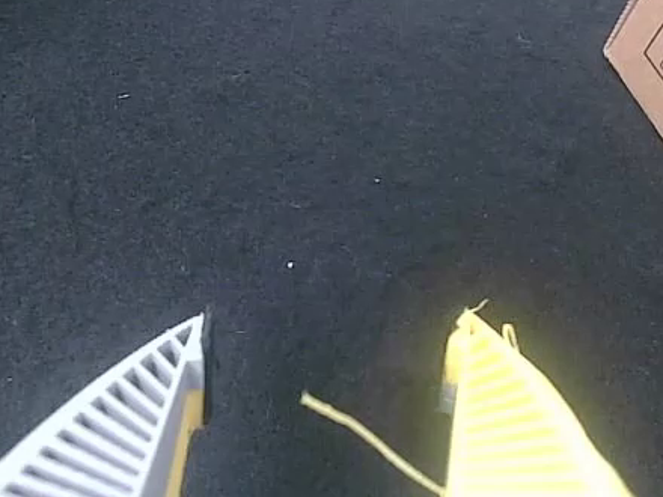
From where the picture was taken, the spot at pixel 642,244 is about 25.0 cm away.
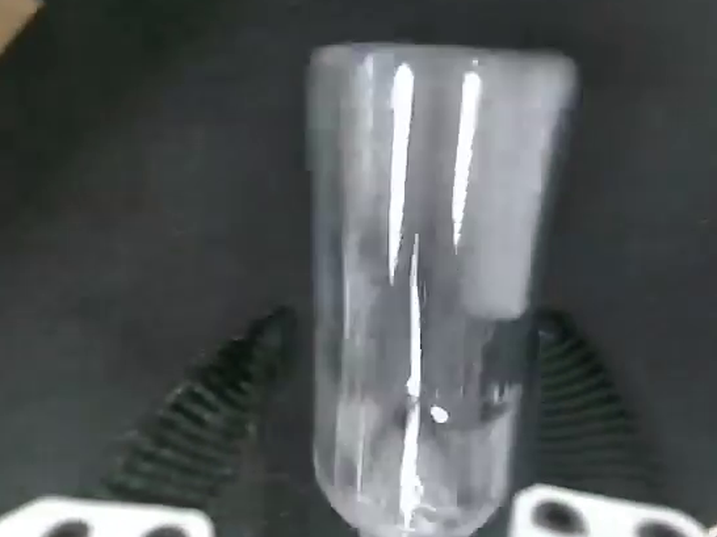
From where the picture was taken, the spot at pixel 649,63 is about 12.5 cm away.
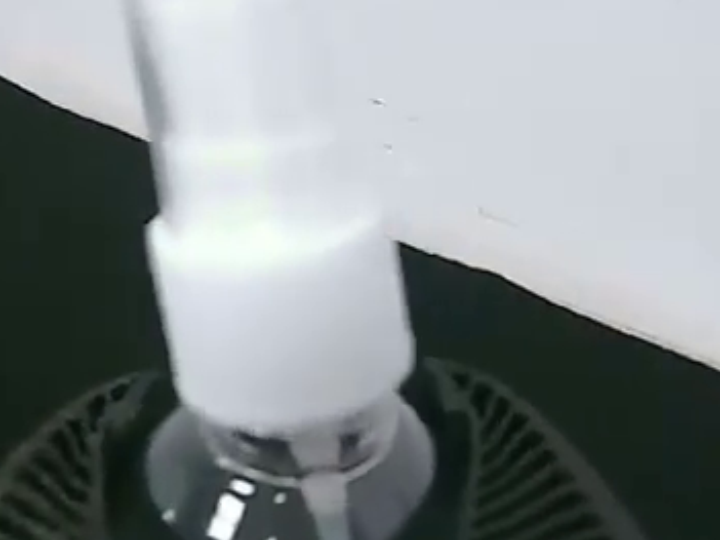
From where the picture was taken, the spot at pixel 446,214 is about 31.6 cm away.
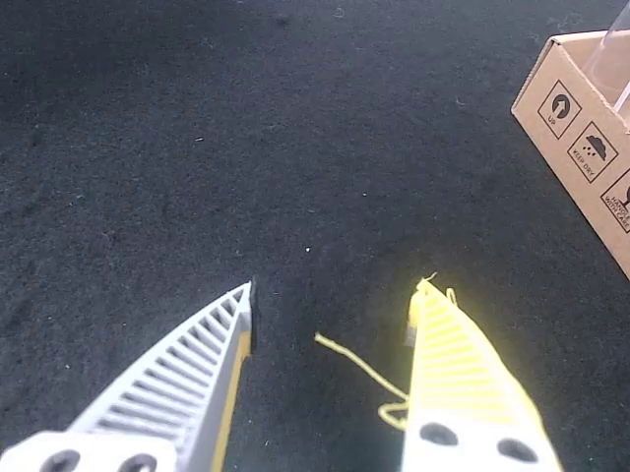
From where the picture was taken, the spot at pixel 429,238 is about 23.7 cm away.
